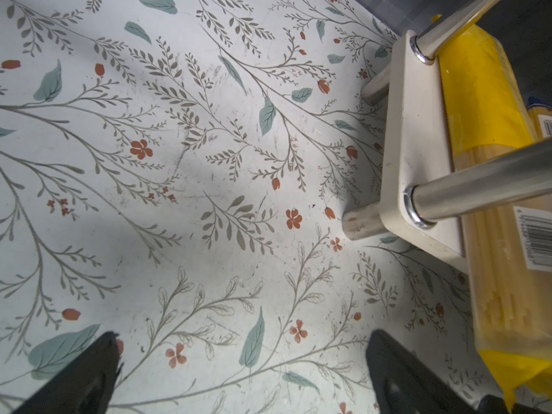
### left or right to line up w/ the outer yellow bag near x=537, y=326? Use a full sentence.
The lateral correction needed for the outer yellow bag near x=537, y=326 is to the right.

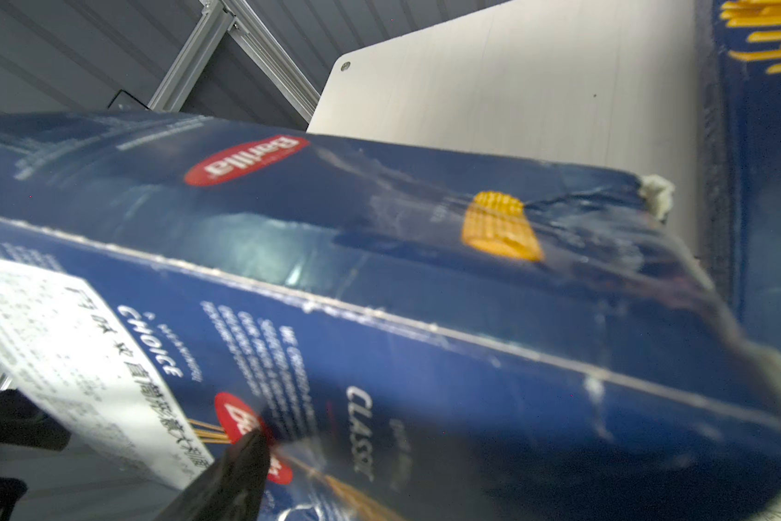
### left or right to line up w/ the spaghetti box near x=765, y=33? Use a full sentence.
The lateral correction needed for the spaghetti box near x=765, y=33 is to the right.

